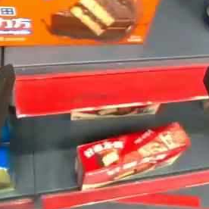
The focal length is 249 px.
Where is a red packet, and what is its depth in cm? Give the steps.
Location: (132, 153)
Endpoints: (82, 168), (189, 141)
Span in the image = √((189 - 82)² + (168 - 141)²) = 110 px
True span ≈ 23.6 cm
Depth = focal length · true span / span in the image = 249 · 23.6 / 110 = 53.4 cm
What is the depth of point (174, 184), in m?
0.60
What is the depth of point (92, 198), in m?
0.56
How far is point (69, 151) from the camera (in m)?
0.60
